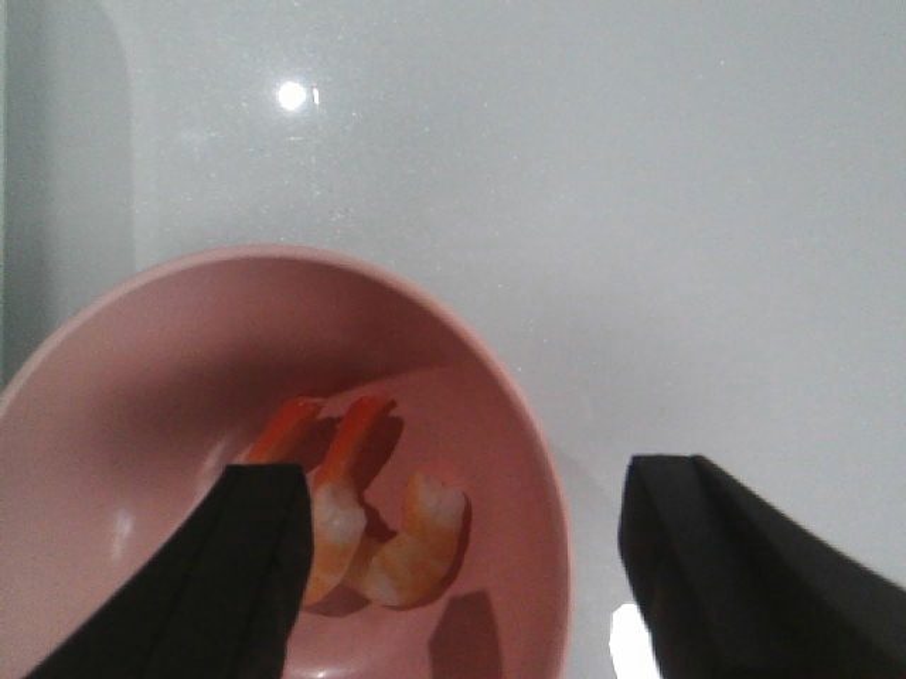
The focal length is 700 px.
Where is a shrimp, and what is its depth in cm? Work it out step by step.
Location: (401, 572)
Edges: (382, 604), (440, 482)
Size in pixels = sqrt((440 - 382)^2 + (604 - 482)^2) = 135 px
Real size: about 3.5 cm
Distance = focal length * real size / size in pixels = 700 * 3.5 / 135 = 18.1 cm
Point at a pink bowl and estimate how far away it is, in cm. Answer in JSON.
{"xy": [146, 395], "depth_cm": 17.5}
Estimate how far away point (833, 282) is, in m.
0.197
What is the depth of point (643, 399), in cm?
19.8
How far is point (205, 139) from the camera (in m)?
0.221
